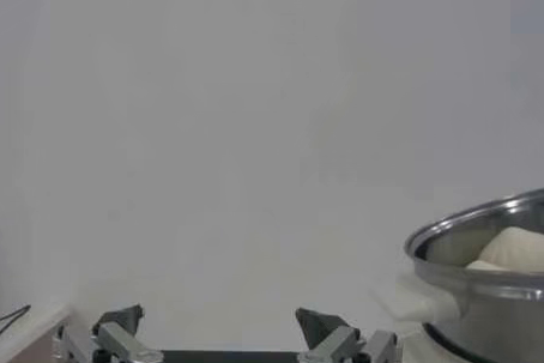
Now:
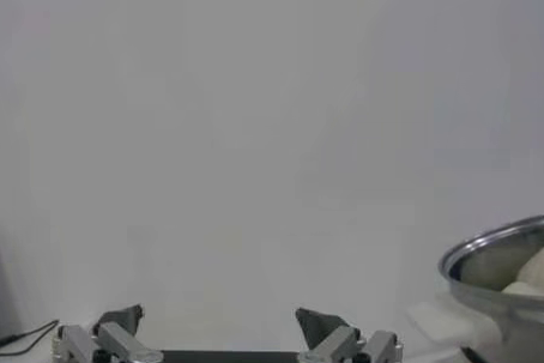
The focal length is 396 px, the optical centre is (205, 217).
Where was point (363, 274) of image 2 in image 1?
[335, 259]
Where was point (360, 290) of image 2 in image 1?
[332, 274]
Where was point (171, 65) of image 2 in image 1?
[146, 46]
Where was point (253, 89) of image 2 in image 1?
[228, 72]
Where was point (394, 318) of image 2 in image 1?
[364, 303]
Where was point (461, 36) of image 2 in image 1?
[434, 24]
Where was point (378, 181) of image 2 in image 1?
[350, 166]
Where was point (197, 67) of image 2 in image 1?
[172, 49]
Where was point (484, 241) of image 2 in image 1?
[449, 223]
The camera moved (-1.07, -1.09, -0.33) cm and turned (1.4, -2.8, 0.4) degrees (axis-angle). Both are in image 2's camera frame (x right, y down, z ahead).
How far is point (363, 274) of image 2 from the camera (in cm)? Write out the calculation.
In image 1: (335, 259)
Lens distortion: small
Without the rotation = (335, 259) rotated by (-1.4, 2.8, -0.4) degrees = (358, 269)
Parallax in x = 358 - 363 = -5 px, too small to triangulate
Depth by eye ≈ 65.3 cm
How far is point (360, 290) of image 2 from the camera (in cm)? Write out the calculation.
In image 1: (332, 274)
Lens distortion: small
Without the rotation = (332, 274) rotated by (-1.4, 2.8, -0.4) degrees = (355, 284)
Parallax in y = 284 - 290 = -6 px, too small to triangulate
Depth by eye ≈ 65.5 cm
